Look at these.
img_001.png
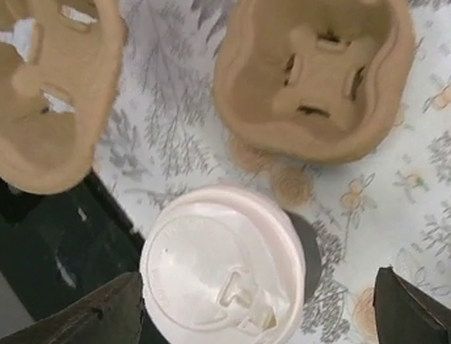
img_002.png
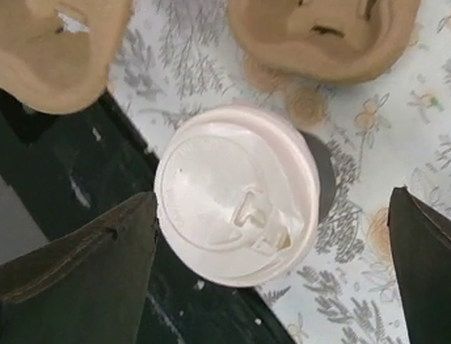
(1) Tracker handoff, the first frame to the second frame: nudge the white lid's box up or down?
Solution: up
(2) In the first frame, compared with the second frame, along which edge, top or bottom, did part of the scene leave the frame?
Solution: bottom
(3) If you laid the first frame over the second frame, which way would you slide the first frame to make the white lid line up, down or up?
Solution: up
